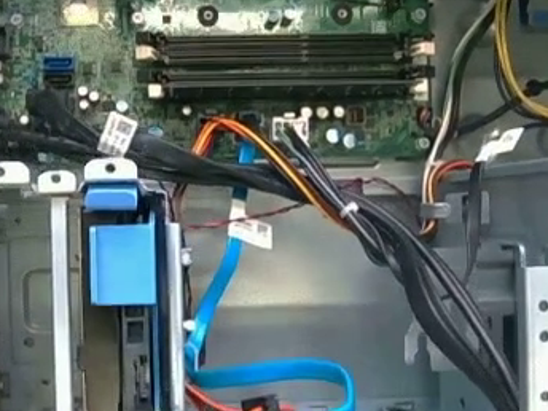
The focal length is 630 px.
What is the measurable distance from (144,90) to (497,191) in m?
0.185

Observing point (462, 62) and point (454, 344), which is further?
point (462, 62)

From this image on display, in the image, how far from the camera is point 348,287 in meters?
0.379

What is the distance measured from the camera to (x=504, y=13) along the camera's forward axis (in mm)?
355

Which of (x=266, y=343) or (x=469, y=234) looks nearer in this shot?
(x=469, y=234)

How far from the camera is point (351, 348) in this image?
37.8 centimetres

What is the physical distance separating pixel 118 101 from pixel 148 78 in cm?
2.3

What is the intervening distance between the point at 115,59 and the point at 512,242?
0.218 meters

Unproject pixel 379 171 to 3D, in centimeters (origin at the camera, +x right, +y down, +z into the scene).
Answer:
(5.9, -1.9, 37.3)

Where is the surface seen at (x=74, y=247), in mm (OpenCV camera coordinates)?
(-67, 14, 207)

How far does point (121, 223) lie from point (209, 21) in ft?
0.587

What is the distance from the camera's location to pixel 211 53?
34.0cm

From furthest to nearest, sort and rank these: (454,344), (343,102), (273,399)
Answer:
(343,102), (454,344), (273,399)

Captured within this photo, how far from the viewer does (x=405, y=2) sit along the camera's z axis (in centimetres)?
36.6

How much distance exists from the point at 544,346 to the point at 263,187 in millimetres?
135

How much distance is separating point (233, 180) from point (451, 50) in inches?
6.50

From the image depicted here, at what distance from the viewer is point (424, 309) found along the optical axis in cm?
26.4

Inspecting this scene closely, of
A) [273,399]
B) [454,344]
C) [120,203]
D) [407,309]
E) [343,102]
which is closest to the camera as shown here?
[120,203]

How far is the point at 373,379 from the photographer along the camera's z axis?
379mm

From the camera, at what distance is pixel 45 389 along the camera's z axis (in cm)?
34.1

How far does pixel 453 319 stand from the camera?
264 millimetres

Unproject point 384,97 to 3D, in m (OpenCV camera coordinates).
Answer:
(0.061, -0.060, 0.365)
